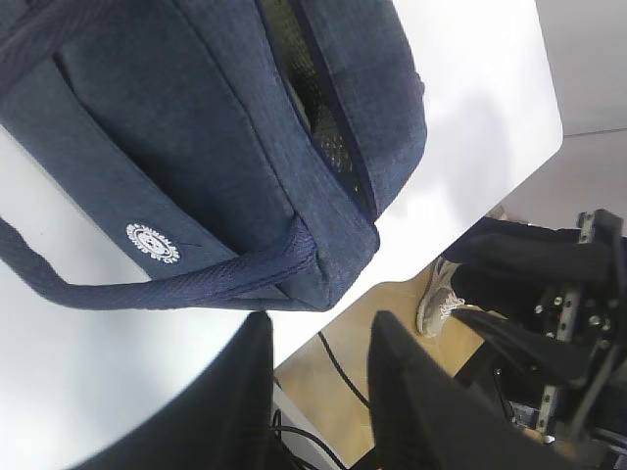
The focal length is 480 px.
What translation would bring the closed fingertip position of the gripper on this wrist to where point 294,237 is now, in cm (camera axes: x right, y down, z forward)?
(-1.0, -2.9, 5.3)

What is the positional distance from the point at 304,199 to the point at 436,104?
0.412 m

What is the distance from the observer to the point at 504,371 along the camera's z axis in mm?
391

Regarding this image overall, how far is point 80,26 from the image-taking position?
138 mm

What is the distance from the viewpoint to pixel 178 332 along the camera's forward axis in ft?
1.184

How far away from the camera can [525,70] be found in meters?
0.657

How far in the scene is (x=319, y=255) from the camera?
0.590 ft

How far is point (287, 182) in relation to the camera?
168 millimetres

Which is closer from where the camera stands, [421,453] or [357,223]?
[421,453]

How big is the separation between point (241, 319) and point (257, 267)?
0.227m

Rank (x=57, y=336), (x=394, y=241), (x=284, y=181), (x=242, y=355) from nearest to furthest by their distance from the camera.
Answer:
(x=242, y=355), (x=284, y=181), (x=57, y=336), (x=394, y=241)

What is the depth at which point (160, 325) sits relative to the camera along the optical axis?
35.2 centimetres

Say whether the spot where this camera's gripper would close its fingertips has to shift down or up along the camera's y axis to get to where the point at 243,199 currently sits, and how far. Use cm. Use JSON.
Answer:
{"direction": "up", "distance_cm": 4.3}

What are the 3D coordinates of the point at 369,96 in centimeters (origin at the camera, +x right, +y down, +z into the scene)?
(2.4, -5.2, 20.4)

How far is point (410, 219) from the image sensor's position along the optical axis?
0.521m

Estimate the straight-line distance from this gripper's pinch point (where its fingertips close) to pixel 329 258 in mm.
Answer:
67

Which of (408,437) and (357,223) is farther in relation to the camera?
(357,223)

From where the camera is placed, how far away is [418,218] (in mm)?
530

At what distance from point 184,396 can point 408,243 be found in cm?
45.7

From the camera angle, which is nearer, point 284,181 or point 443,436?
point 443,436

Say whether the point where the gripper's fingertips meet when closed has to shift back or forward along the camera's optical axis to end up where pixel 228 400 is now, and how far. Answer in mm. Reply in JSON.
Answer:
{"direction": "back", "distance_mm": 42}

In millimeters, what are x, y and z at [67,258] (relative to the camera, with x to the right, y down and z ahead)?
(-158, 25, 312)

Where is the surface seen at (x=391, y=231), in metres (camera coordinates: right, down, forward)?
(0.081, 0.013, 0.502)

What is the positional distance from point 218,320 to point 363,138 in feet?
0.756

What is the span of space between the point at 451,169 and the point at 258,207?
42.9 centimetres

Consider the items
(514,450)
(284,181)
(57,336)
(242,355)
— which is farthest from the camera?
(57,336)

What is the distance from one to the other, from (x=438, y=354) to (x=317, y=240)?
1561 mm
